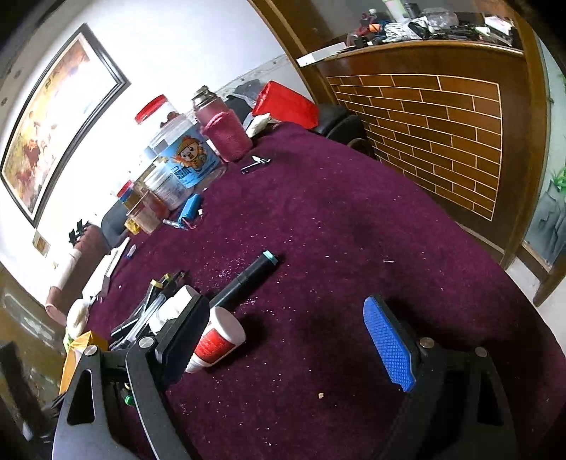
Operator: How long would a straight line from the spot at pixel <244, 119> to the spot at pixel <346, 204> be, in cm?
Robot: Best guess: 138 centimetres.
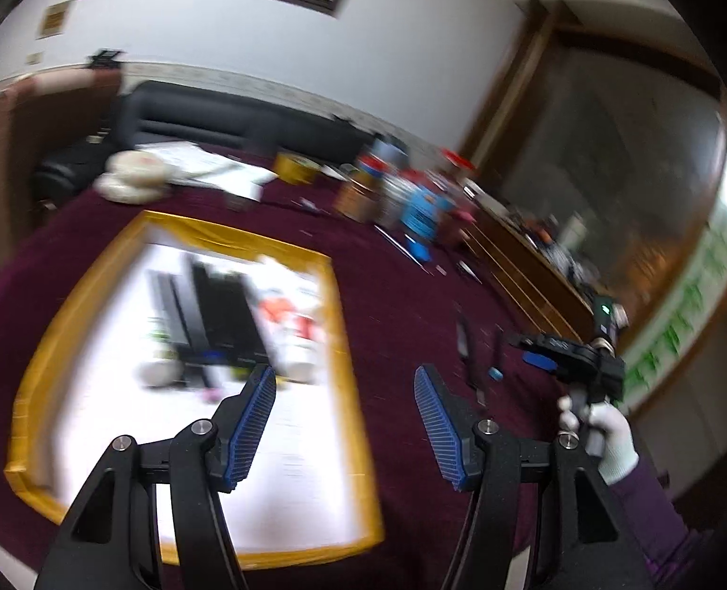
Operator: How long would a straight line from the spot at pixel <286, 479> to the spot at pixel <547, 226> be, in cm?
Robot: Best guess: 159 centimetres.
